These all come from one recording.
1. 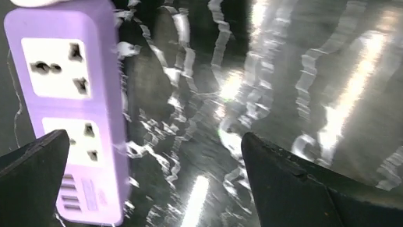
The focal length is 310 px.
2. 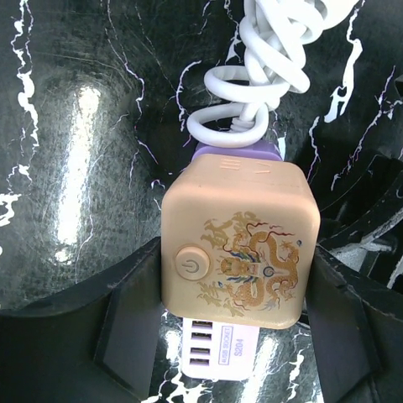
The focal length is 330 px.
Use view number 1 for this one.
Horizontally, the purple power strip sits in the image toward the left.
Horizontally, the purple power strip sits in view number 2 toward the right.
